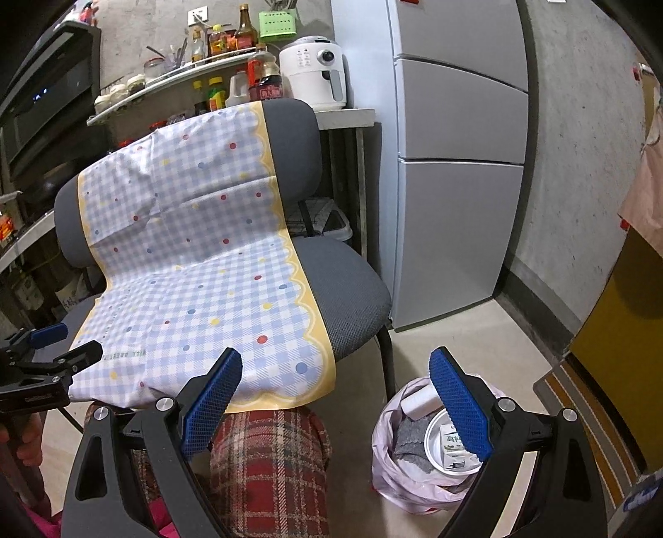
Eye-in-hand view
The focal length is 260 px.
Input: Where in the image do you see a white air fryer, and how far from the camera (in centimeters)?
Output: 314,74, 62 cm
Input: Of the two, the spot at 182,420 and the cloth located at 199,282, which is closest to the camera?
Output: the spot at 182,420
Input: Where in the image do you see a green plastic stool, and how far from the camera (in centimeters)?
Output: I can't answer that: there isn't a green plastic stool in the photo.
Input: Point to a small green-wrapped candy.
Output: This photo doesn't show any small green-wrapped candy.
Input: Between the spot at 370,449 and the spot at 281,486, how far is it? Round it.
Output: ~45 cm
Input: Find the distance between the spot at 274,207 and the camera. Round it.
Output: ~58 cm
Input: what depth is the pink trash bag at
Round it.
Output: ~38 cm
